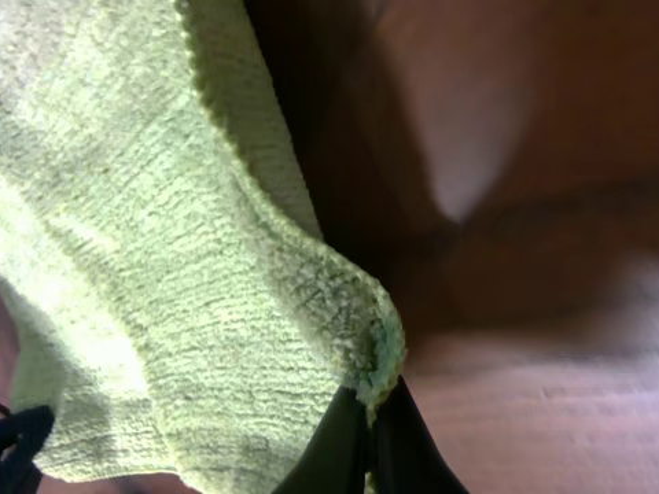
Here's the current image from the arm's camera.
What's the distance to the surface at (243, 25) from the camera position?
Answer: 9.5cm.
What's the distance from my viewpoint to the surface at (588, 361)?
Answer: 8.0cm.
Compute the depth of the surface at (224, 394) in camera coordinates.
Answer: 15.3cm.
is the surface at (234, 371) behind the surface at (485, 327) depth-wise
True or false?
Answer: True.
